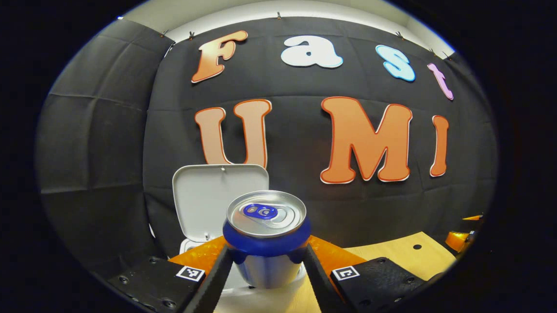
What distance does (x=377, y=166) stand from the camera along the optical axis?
19.23 inches

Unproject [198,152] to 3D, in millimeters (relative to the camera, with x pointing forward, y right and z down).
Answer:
(615, -350, -23)

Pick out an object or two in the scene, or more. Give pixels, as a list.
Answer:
- white bin (252, 300)

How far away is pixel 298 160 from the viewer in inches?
21.11

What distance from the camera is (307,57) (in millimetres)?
518

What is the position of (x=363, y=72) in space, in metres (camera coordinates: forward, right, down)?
(0.473, 0.354, -0.384)

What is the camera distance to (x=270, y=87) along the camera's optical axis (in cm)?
54.2

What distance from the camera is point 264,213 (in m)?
0.099

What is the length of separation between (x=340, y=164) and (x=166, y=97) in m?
0.865

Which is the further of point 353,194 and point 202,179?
point 353,194

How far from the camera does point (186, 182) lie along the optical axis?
0.269 m

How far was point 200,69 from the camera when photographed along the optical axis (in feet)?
1.960

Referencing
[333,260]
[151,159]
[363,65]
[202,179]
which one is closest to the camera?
[333,260]

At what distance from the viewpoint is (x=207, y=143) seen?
59.5cm

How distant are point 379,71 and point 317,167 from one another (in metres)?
0.540

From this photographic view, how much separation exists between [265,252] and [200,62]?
35.79 inches

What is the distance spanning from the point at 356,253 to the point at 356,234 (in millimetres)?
141

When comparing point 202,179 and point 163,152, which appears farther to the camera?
point 163,152
